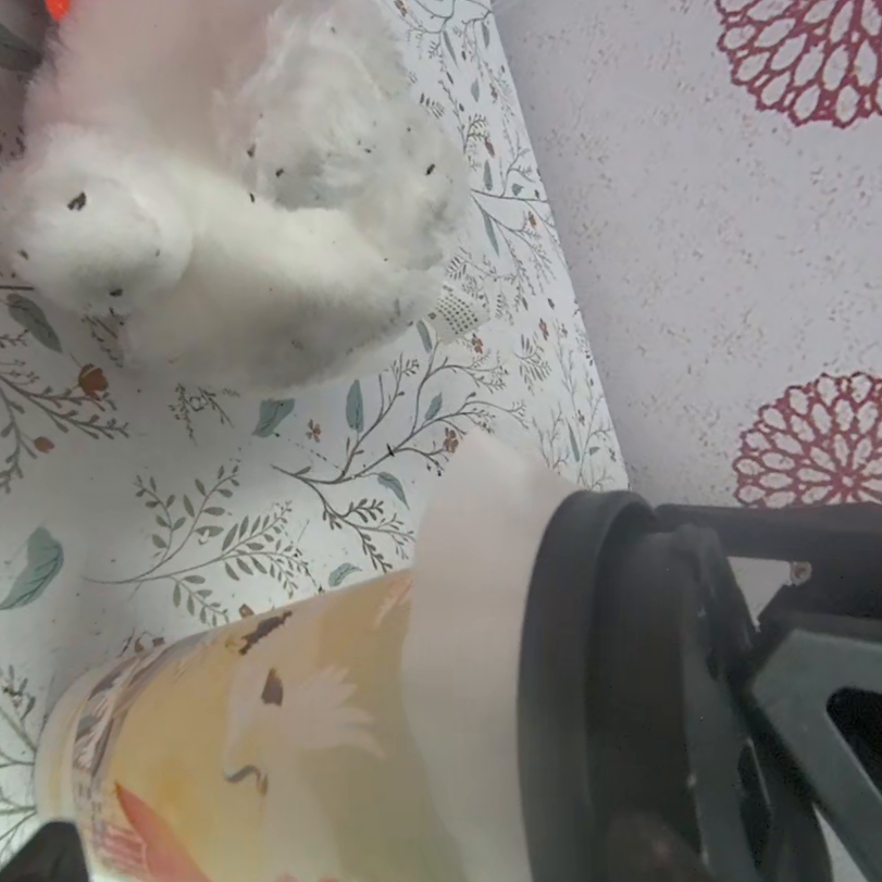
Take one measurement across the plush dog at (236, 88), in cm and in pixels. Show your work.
Actual size ≈ 12.3 cm
Opposite edges: (46, 61), (433, 117)
Size in pixels = √((433 − 46)² + (117 − 61)²) = 391 px
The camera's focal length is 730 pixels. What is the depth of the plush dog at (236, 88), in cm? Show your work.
Depth = focal length × actual size ÷ size in pixels = 730 × 12.3 ÷ 391 = 23.0 cm
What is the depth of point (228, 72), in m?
0.195
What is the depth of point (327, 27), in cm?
18.9
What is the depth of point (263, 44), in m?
0.188
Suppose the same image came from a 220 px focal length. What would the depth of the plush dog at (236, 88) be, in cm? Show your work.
Depth = focal length × actual size ÷ size in pixels = 220 × 12.3 ÷ 391 = 6.9 cm
